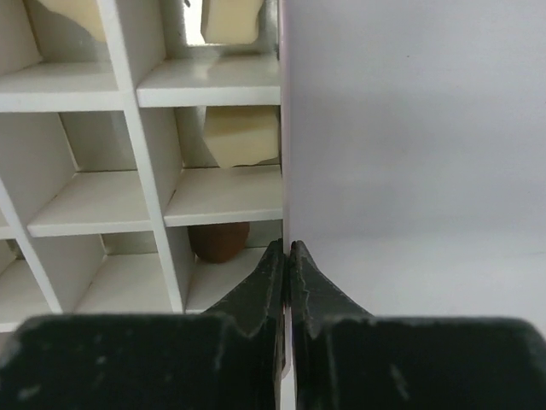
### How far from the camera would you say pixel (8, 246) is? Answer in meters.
0.175 meters

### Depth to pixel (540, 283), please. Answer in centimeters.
22.9 centimeters

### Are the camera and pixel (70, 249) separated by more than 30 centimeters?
no

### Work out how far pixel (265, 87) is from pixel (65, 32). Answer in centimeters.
8.5 centimeters

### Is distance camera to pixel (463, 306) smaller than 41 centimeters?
yes

